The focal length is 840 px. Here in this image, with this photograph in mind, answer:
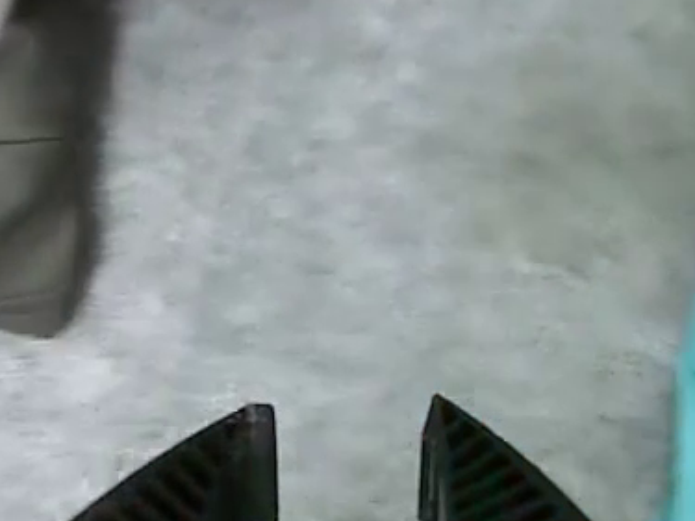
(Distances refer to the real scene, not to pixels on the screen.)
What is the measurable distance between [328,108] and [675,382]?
0.11 m

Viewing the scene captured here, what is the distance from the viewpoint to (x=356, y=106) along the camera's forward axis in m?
0.18

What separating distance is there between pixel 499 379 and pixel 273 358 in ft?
0.18

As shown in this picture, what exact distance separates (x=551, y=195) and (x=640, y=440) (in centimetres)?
6.8

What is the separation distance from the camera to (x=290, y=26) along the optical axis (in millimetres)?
174

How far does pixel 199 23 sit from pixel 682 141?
0.347 ft

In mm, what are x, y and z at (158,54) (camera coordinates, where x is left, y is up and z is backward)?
(39, 42, -174)

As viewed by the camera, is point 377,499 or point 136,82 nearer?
point 136,82

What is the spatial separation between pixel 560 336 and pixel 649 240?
29mm

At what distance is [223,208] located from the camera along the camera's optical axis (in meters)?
0.18

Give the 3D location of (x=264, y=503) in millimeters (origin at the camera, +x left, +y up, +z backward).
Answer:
(12, -36, -123)

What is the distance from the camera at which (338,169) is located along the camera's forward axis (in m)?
0.18

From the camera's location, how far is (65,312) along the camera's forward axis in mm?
188

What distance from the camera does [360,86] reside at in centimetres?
17.9

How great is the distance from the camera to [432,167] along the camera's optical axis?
0.608 feet

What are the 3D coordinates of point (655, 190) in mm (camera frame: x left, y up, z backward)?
(-67, 15, -190)

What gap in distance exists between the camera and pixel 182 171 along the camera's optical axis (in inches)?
7.17

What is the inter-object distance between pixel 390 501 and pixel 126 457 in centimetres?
6.6

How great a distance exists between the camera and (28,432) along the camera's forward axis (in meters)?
0.20
